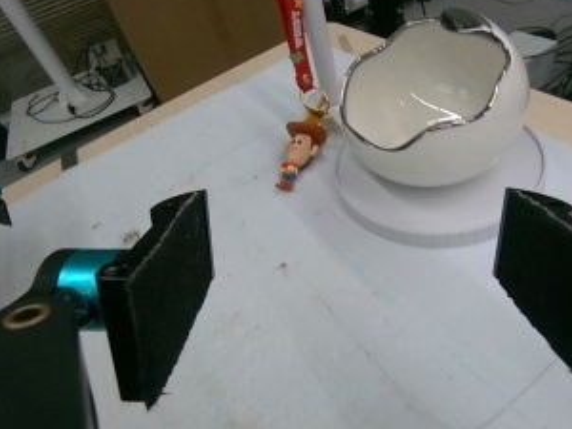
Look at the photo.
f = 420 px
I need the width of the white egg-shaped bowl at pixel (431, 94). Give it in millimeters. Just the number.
121
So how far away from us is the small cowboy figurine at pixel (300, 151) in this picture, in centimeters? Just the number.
38.1
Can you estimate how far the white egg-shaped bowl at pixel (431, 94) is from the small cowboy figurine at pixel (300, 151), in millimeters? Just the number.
124
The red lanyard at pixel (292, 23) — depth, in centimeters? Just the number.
36.9
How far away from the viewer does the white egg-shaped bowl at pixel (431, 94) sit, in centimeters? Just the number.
34.8
